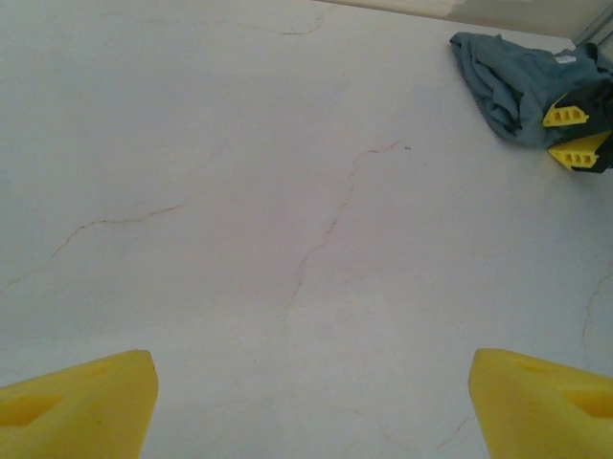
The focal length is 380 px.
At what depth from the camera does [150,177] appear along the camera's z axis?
0.946ft

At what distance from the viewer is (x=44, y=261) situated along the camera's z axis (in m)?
0.241

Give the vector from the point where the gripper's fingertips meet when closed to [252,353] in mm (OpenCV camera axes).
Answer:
(-38, 48, 157)

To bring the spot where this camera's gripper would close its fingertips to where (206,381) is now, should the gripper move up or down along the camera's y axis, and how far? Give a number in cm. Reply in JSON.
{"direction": "down", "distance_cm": 6.0}

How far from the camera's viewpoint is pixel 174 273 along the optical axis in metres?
0.260

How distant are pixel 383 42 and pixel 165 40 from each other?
0.253 metres

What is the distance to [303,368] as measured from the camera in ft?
0.837

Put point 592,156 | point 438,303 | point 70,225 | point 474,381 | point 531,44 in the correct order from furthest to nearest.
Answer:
point 531,44, point 592,156, point 438,303, point 70,225, point 474,381

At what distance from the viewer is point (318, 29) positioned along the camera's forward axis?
430 millimetres

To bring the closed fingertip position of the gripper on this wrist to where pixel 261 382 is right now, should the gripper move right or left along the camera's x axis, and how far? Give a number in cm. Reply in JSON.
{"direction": "left", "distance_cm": 3.1}

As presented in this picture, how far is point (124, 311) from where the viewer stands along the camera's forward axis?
0.240 metres

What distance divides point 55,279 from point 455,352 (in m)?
0.290

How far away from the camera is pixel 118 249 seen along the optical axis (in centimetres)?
25.7

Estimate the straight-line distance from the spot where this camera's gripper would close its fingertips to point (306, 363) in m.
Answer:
0.173

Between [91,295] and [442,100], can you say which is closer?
[91,295]

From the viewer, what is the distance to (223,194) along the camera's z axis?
30.0cm

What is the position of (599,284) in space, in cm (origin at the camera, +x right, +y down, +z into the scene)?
(29.4, 5.6, 37.5)

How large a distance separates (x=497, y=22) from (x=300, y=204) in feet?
1.552

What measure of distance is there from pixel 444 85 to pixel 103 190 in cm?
39.0

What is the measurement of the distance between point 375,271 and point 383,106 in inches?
7.60

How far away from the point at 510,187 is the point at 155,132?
35.7 centimetres

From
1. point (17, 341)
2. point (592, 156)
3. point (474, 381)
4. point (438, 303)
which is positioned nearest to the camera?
point (474, 381)

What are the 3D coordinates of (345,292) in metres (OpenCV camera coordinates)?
(0.029, 0.049, 0.290)

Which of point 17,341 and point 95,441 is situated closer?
point 95,441

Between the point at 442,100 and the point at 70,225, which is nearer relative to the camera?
the point at 70,225

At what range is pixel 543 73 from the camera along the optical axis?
1.438 ft

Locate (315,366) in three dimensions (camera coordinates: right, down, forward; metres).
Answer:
(0.006, 0.095, 0.258)
